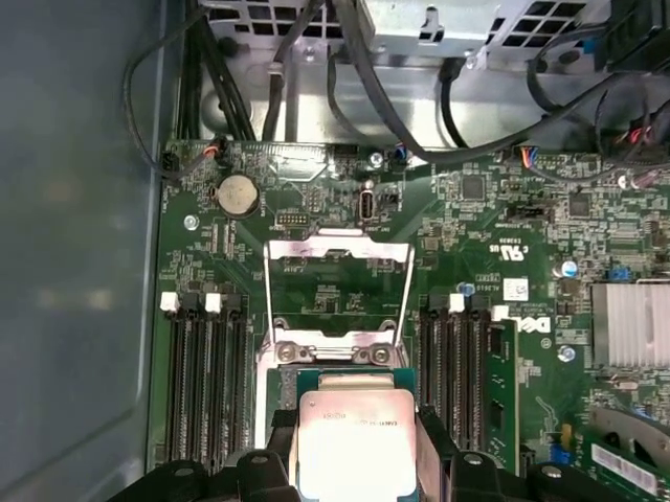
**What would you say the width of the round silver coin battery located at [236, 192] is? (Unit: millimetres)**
23 mm

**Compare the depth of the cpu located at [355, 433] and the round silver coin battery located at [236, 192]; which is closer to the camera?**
The cpu

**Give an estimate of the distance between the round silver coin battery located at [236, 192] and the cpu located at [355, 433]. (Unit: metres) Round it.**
0.13 m

